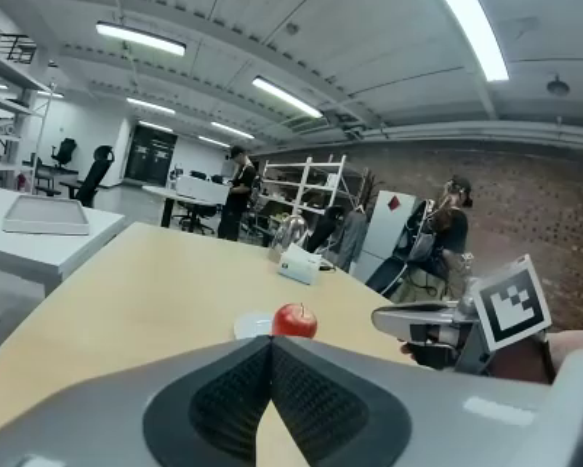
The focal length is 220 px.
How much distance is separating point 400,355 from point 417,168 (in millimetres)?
3252

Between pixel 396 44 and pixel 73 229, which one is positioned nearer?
pixel 73 229

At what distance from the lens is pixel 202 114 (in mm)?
4586

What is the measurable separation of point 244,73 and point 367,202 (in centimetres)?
280.8

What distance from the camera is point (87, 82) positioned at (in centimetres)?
310.8

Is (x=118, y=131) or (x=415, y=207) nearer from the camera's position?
(x=415, y=207)

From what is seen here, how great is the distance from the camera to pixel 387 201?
8.783ft

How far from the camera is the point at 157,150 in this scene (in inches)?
174.86

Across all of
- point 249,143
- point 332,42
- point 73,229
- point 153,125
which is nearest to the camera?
point 73,229

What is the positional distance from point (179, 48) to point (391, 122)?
337.7 cm

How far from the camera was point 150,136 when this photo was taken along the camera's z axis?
14.063 feet

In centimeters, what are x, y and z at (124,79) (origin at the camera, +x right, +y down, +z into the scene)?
(-338.5, -325.3, 320.6)

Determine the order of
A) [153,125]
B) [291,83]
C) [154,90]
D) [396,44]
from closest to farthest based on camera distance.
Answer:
[396,44], [291,83], [154,90], [153,125]

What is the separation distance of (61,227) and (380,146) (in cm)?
407.4

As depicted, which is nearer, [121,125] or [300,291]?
[300,291]

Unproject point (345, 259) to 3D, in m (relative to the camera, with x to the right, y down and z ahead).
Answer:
(0.770, 0.372, 3.109)

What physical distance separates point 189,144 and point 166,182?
1.11 m

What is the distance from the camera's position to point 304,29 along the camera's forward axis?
1.84 m

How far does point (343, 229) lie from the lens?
3388 mm

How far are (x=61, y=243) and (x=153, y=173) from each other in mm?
5145

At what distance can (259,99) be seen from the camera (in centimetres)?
384.9

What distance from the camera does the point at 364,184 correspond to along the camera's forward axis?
3.61m

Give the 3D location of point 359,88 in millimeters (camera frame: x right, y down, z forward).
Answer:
(997, -2026, 2719)
